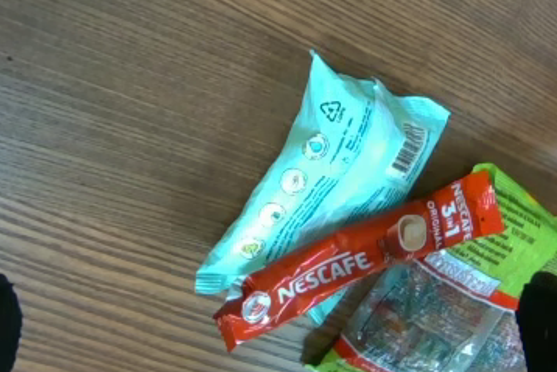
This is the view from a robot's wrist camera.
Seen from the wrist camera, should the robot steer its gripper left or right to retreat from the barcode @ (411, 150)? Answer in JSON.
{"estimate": "left"}
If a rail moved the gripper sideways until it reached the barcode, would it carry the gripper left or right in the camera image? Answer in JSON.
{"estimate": "right"}
